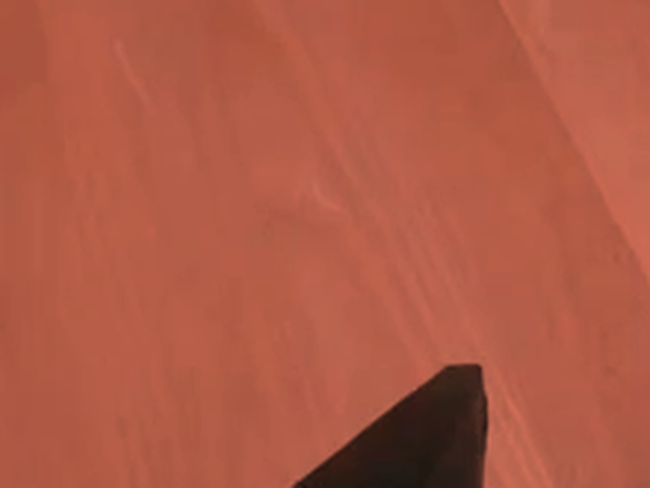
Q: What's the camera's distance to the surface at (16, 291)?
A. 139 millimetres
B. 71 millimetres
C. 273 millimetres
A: C
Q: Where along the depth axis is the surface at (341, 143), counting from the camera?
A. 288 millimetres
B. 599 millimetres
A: A
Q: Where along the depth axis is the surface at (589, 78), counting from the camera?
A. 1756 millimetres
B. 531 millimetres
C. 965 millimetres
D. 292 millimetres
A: D
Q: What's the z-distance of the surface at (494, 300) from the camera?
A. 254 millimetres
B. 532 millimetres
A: A
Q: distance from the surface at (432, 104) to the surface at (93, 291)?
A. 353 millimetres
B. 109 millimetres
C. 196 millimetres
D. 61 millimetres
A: B
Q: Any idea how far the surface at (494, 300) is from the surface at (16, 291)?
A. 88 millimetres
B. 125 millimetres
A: B
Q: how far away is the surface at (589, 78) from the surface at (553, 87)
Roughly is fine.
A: 12 millimetres.
